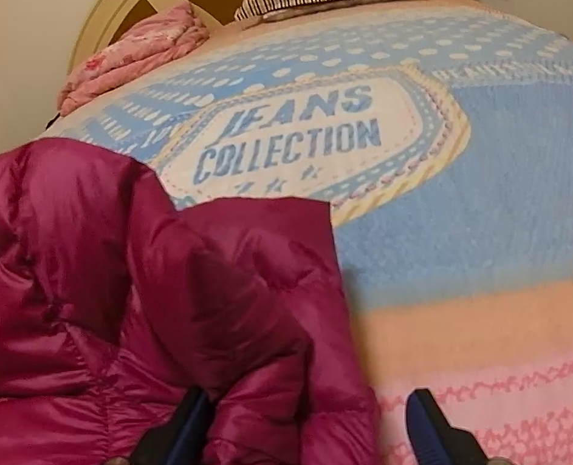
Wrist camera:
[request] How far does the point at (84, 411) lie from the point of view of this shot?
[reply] 10 centimeters
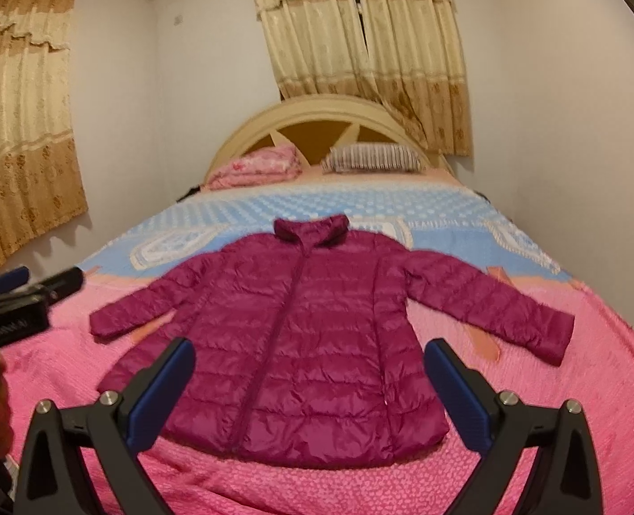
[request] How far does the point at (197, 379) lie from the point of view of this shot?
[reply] 30 centimeters
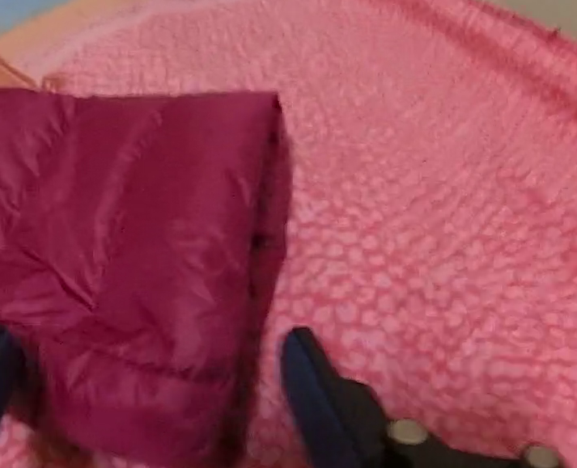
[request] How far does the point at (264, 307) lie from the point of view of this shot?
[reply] 16 centimeters
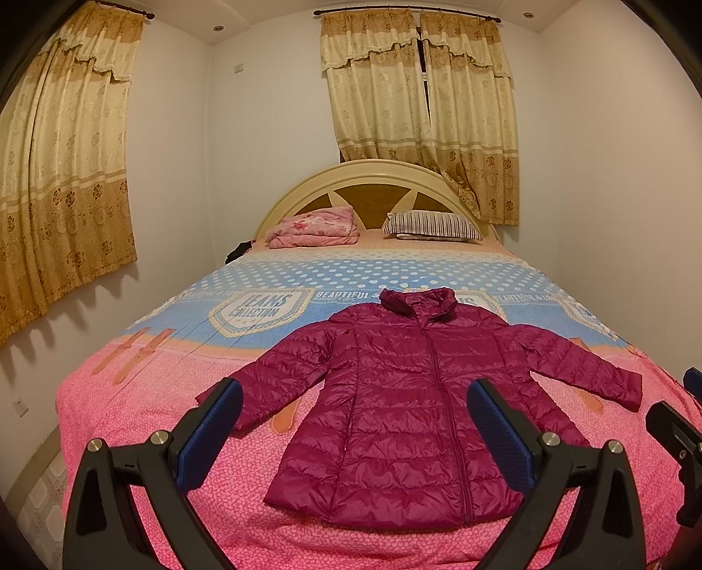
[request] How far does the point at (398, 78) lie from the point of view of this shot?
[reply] 147 centimeters
